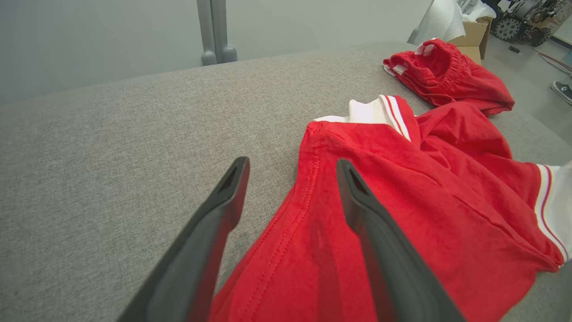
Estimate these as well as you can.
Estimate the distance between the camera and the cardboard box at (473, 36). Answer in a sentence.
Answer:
As far as I can tell, the cardboard box at (473, 36) is 0.997 meters from the camera.
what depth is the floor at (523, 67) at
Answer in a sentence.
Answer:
The floor at (523, 67) appears at a camera distance of 1.625 meters.
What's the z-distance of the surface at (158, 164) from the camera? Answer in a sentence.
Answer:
The distance between the lens and the surface at (158, 164) is 0.172 meters.
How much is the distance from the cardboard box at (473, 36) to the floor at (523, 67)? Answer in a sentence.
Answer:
The straight-line distance between the cardboard box at (473, 36) and the floor at (523, 67) is 1.175 meters.
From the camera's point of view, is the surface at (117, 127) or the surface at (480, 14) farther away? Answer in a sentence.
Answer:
Of the surface at (480, 14) and the surface at (117, 127), the more distant from the viewpoint is the surface at (480, 14).
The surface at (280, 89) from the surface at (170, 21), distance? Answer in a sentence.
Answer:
From the surface at (280, 89) to the surface at (170, 21) it is 0.348 meters.
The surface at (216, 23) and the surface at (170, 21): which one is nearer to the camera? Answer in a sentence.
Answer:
For the surface at (216, 23) versus the surface at (170, 21), closer to the camera is the surface at (170, 21).
